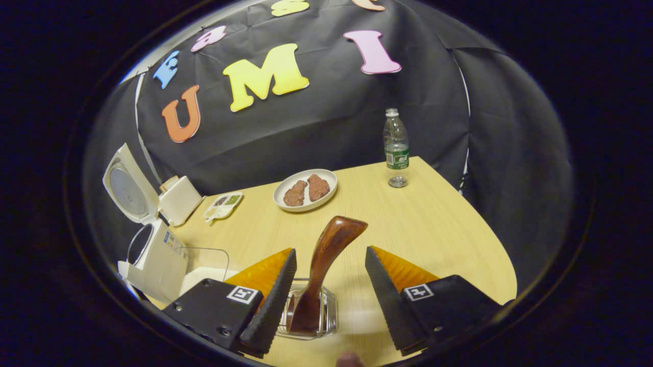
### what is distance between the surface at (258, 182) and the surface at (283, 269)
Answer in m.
0.659 m

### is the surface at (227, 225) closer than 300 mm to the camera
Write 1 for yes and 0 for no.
0

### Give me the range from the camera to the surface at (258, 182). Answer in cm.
69.6 cm

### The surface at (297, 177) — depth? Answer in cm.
55.5 cm

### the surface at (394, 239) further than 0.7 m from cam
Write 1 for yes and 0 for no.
0

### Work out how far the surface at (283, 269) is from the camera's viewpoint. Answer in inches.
4.2 in

